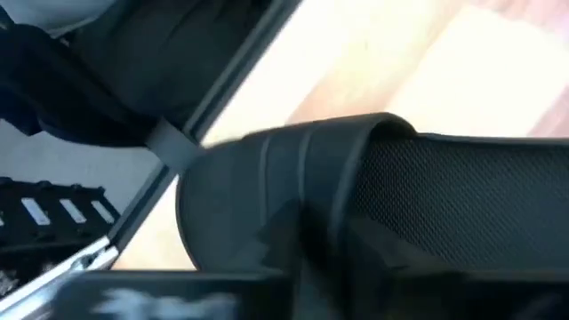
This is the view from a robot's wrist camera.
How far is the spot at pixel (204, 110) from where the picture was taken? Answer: 208 mm
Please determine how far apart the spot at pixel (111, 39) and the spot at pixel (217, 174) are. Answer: 477 mm
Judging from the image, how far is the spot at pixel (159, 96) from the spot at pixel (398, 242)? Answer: 471 mm
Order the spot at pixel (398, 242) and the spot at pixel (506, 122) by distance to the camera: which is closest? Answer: the spot at pixel (398, 242)
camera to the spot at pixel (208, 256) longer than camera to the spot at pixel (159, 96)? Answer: no
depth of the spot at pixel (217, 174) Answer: 167 mm
